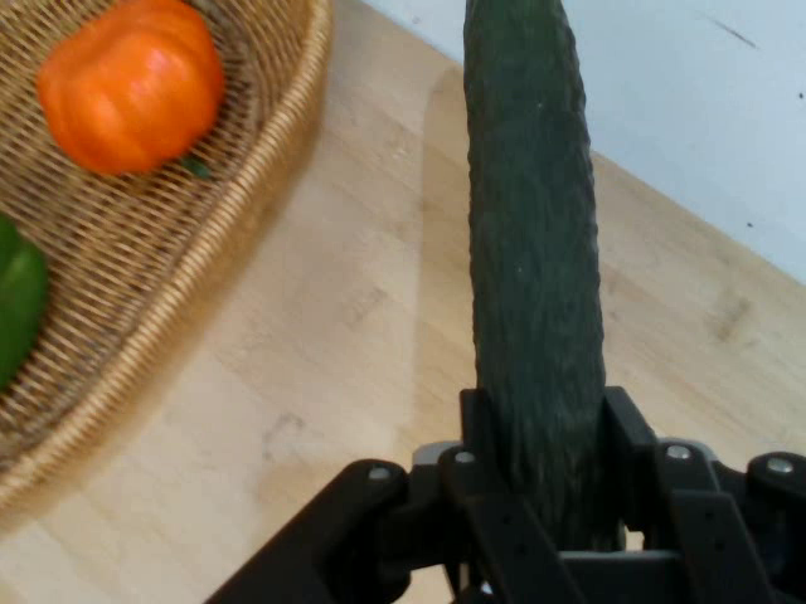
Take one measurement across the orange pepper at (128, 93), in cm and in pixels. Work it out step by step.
Real size ≈ 8.0 cm
Edge pixels: (58, 144), (211, 35)
Size in pixels = √((211 - 58)² + (144 - 35)²) = 188 px
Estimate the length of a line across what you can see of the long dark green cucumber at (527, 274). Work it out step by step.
Real size ≈ 2.9 cm
Edge pixels: (471, 278), (599, 269)
Size in pixels = √((599 - 471)² + (278 - 269)²) = 128 px
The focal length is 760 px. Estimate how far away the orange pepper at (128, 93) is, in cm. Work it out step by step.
Distance from the camera = focal length · real size / size in pixels = 760 · 8.0 / 188 = 32.3 cm
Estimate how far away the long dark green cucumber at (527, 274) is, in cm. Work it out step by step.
Distance from the camera = focal length · real size / size in pixels = 760 · 2.9 / 128 = 17.2 cm
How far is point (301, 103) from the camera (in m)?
0.30
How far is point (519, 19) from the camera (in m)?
0.19
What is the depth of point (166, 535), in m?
0.31
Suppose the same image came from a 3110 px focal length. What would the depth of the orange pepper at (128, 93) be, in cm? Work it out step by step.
Distance from the camera = focal length · real size / size in pixels = 3110 · 8.0 / 188 = 132.3 cm
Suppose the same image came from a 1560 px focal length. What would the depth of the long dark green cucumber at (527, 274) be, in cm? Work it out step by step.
Distance from the camera = focal length · real size / size in pixels = 1560 · 2.9 / 128 = 35.3 cm
